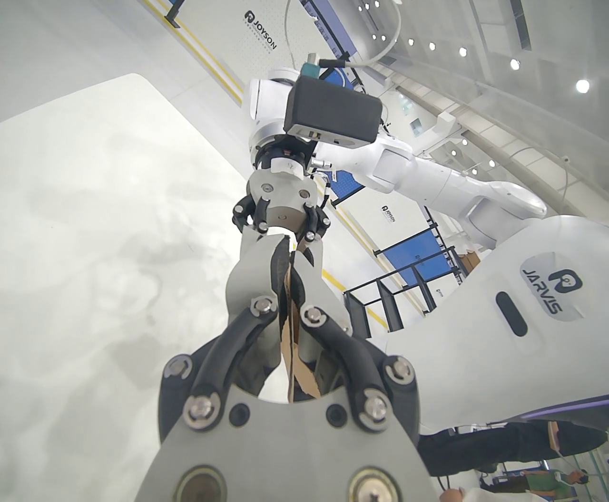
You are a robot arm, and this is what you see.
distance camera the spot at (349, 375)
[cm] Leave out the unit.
7
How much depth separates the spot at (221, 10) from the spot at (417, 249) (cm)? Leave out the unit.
156
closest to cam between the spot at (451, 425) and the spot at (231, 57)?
spot at (451, 425)
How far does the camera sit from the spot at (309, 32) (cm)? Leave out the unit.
216
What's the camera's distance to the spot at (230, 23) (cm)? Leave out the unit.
214
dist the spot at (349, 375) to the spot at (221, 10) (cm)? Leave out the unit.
324
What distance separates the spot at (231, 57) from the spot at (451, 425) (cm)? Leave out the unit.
329
